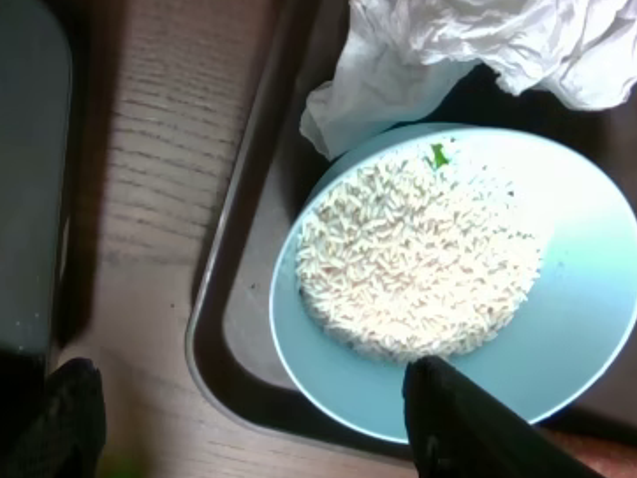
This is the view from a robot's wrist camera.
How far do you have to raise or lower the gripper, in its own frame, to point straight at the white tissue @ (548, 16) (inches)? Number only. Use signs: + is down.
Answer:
-1.8
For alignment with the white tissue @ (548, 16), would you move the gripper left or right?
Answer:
right
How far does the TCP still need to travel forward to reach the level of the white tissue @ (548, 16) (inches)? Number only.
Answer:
3.7
